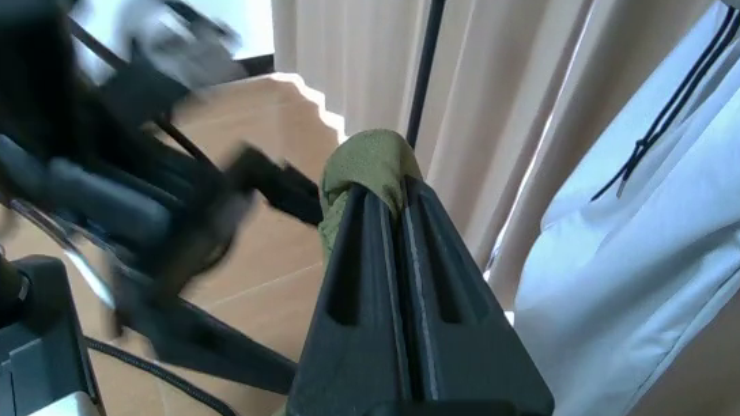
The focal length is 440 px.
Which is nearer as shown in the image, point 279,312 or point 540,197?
point 540,197

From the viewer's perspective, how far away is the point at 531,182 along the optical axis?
31.82 inches

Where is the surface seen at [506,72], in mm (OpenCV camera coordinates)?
(238, -236, 771)

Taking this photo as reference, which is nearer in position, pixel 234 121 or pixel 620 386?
pixel 620 386

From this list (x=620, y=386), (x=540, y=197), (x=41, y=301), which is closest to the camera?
(x=620, y=386)

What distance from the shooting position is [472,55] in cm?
85.4

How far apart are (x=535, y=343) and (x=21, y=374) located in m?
0.502

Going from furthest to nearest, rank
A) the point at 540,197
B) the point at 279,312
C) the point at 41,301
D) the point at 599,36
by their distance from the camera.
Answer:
the point at 279,312, the point at 540,197, the point at 599,36, the point at 41,301

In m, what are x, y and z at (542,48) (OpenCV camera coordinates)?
(0.263, -0.244, 0.675)

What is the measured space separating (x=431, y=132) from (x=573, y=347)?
2.379ft

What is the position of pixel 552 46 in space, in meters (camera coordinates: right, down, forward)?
(0.270, -0.238, 0.652)

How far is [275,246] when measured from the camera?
1.256 metres

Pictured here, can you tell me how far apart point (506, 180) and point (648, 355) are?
554 millimetres

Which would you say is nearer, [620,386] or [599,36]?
[620,386]

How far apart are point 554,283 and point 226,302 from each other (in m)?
0.895

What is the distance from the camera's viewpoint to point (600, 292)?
338 mm

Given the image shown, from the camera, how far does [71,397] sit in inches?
15.79

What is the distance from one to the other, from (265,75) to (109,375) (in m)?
1.375

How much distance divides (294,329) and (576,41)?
85.0 cm

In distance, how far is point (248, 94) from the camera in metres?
1.834

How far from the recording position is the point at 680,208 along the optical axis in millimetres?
280

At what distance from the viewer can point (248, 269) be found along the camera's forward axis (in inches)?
47.14

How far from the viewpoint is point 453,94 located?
940mm
